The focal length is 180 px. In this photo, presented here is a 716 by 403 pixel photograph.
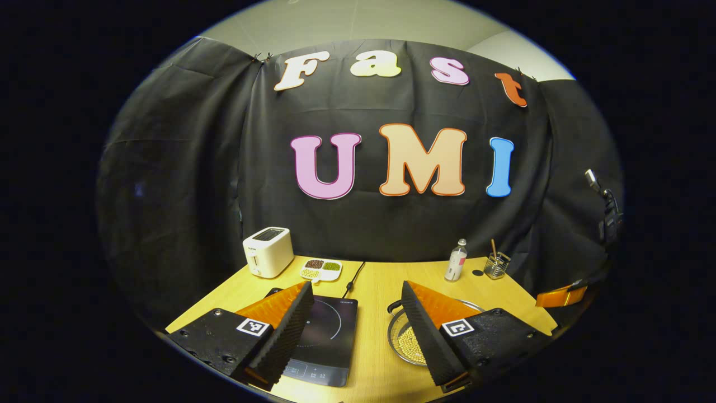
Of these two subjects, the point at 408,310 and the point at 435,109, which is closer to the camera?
the point at 408,310

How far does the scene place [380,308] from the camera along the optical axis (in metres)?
0.45

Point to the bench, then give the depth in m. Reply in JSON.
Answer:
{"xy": [380, 280], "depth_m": 0.606}

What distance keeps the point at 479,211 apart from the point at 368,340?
0.68m

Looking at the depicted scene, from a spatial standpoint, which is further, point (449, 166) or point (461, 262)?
point (449, 166)

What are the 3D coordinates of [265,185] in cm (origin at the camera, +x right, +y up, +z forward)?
(-42.2, 10.1, 73.7)

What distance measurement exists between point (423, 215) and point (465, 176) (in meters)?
0.25

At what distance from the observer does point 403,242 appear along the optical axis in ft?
2.32

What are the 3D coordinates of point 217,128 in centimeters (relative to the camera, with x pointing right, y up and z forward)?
(-69.1, 42.8, 59.6)

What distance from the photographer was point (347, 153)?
65.1 centimetres

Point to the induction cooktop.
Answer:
(327, 341)

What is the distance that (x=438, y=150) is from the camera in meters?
0.59

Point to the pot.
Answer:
(404, 338)

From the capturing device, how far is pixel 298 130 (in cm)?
67.7

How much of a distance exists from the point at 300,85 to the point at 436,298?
95.1cm

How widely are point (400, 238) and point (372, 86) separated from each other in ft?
2.38

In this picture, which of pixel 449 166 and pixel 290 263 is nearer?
pixel 449 166

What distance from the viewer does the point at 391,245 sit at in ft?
2.35

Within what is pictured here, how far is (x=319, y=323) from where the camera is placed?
1.097 feet

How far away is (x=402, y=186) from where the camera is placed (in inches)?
24.98
